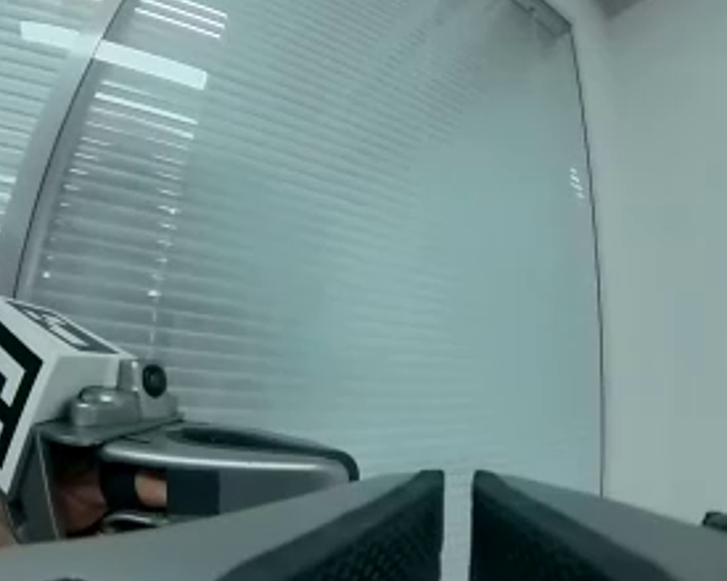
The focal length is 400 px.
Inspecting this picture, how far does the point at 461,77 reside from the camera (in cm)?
76.4

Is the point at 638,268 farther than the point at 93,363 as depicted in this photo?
Yes

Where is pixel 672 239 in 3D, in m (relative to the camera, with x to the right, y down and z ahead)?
(0.886, -0.152, 0.933)

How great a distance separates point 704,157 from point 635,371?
2.186ft

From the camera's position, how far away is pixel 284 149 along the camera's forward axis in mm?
574

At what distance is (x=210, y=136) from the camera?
0.528 meters

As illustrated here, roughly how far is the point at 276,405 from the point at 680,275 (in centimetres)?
108.6

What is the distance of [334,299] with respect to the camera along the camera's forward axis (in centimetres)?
57.9

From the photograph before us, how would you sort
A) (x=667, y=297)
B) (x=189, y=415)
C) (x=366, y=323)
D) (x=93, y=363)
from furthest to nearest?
(x=667, y=297) → (x=366, y=323) → (x=189, y=415) → (x=93, y=363)

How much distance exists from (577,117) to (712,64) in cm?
50.8

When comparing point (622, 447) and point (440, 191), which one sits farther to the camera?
point (622, 447)

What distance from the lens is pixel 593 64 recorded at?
1047 millimetres

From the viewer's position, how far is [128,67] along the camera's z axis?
0.483 metres

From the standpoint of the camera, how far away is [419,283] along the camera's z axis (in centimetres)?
64.6

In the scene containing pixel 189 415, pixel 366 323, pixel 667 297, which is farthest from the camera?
pixel 667 297

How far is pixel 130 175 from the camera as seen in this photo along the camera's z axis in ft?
1.565

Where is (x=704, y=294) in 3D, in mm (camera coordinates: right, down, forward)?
(909, 14, 834)

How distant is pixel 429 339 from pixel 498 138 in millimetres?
468

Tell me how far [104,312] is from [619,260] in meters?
1.095

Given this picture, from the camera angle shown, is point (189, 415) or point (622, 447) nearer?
point (189, 415)

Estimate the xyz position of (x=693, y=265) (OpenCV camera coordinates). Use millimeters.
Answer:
(904, -69, 868)

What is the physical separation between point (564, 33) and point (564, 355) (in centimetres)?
101.3

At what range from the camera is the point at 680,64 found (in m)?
0.918
